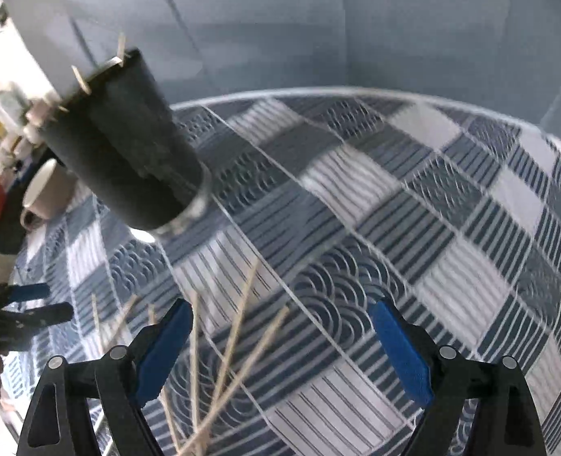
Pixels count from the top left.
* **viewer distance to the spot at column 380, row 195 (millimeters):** 217
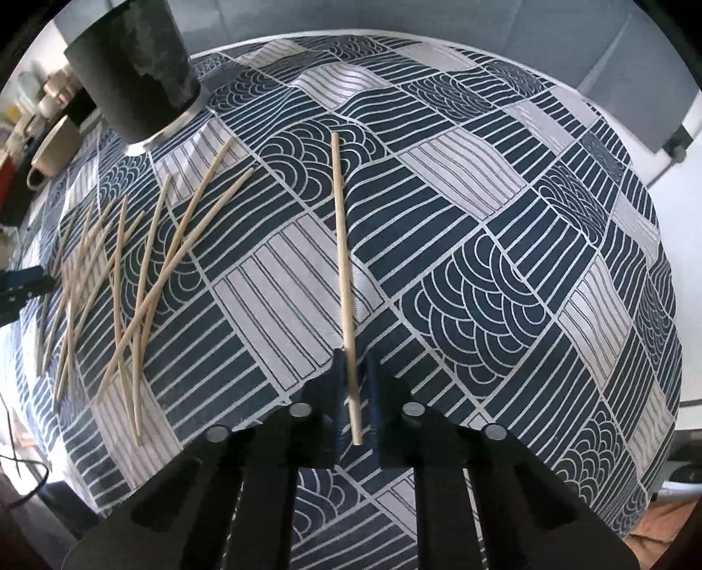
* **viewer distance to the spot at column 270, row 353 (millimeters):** 131
